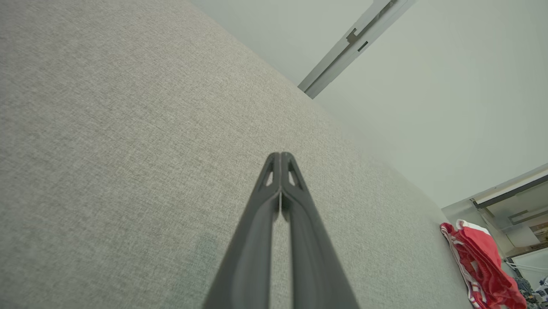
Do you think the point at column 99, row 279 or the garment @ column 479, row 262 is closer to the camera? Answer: It looks like the point at column 99, row 279 is nearer.
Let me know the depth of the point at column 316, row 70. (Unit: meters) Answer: 0.684 m.
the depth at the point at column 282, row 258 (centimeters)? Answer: I'd say 17.5 cm.
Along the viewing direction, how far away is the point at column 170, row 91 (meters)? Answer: Looks like 0.199 m.
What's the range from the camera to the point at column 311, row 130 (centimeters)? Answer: Roughly 32.6 cm from the viewpoint.
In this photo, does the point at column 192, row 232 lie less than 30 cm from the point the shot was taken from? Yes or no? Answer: yes
